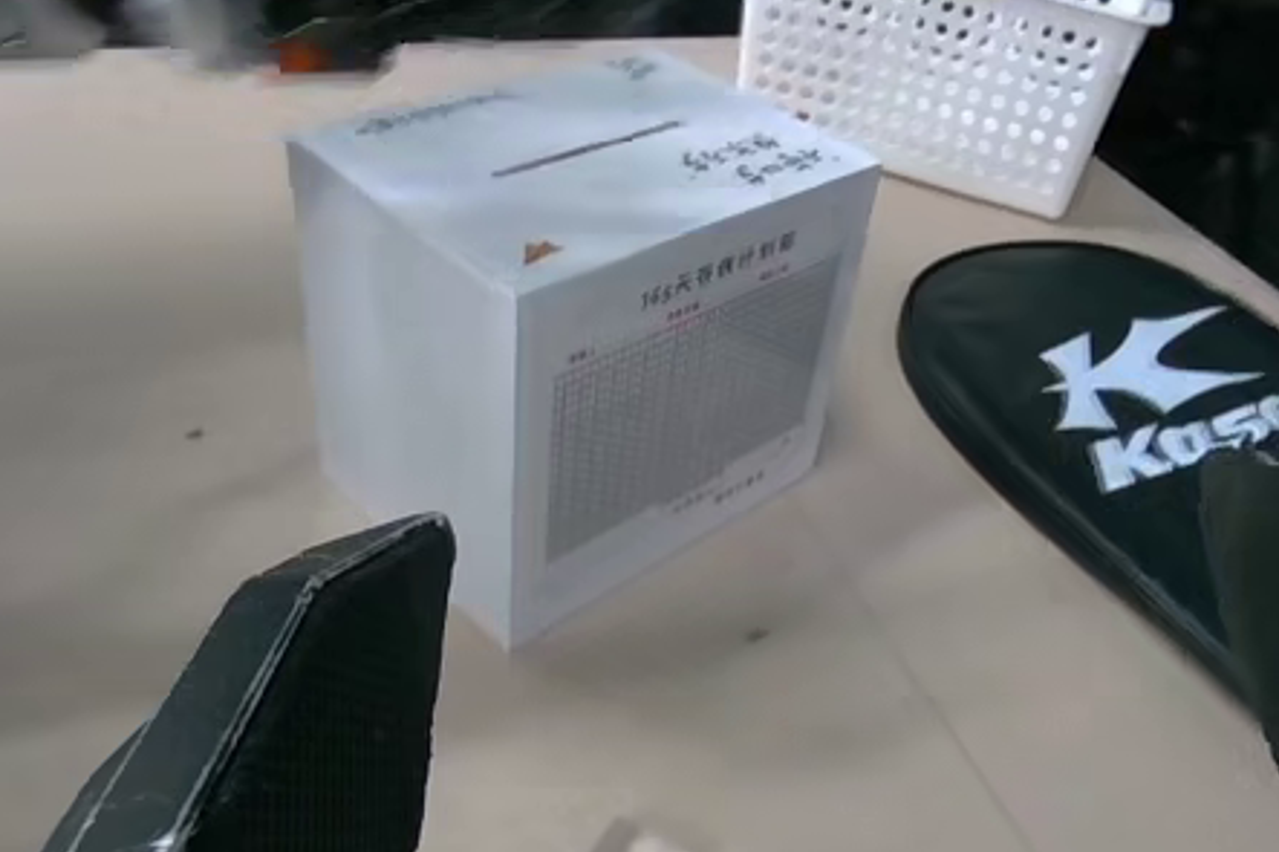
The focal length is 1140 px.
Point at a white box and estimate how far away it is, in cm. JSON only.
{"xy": [570, 324], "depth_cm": 32.1}
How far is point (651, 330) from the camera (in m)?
0.35
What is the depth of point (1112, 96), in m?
0.61
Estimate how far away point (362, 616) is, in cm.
8.1
